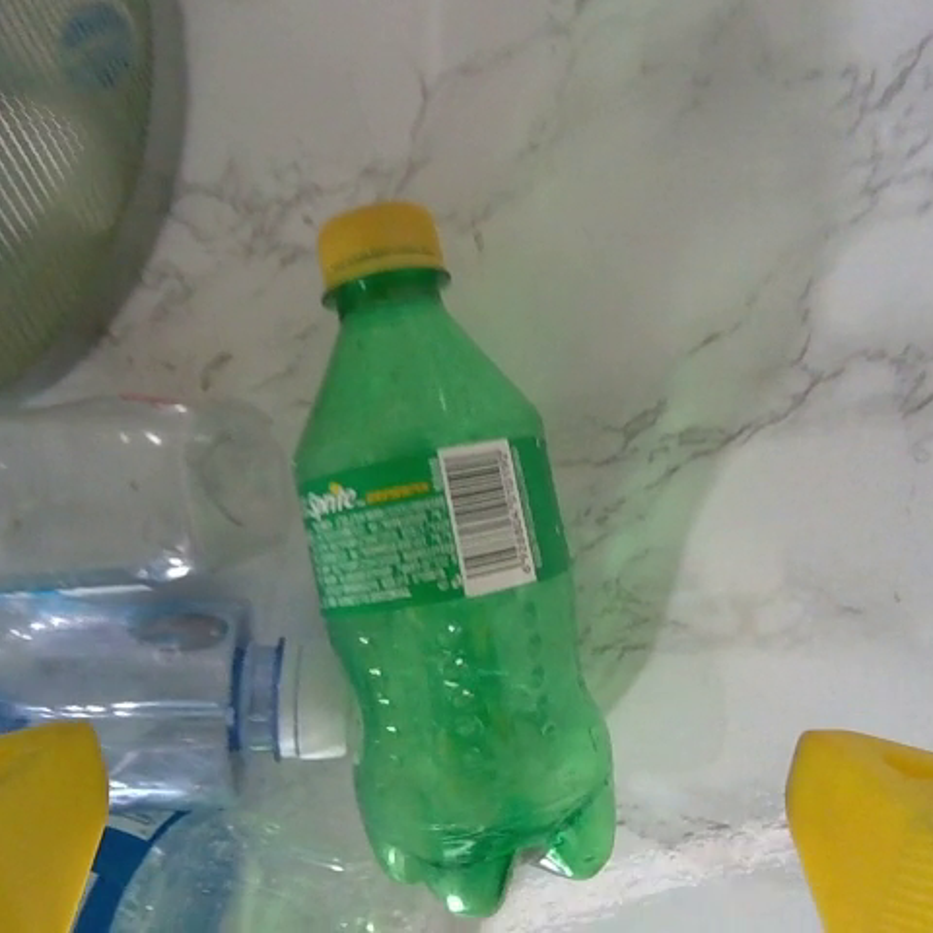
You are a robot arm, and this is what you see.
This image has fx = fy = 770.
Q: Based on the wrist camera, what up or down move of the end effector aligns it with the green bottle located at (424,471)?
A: You need 0.2 inches up.
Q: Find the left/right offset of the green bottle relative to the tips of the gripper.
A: That's 0.2 inches to the left.
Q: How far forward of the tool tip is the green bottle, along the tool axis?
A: Around 3.0 inches forward.
